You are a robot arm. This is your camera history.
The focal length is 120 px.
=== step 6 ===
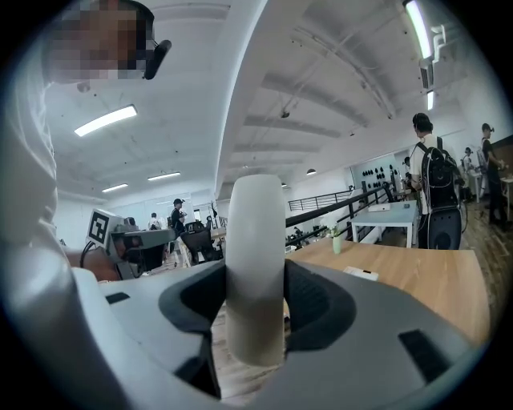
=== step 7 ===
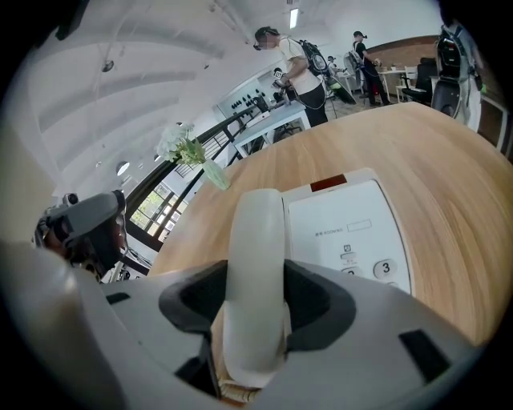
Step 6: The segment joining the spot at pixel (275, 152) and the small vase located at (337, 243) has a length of 5.83 meters.
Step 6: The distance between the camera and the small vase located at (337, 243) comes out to 0.72 meters.
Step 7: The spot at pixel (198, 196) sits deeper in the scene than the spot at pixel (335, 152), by 0.35 meters.
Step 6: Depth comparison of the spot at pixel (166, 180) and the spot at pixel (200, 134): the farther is the spot at pixel (166, 180).
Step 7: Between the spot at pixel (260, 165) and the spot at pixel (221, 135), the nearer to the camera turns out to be the spot at pixel (260, 165).
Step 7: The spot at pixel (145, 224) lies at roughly 5.52 meters from the camera.
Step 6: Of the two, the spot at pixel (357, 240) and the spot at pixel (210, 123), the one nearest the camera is the spot at pixel (357, 240).
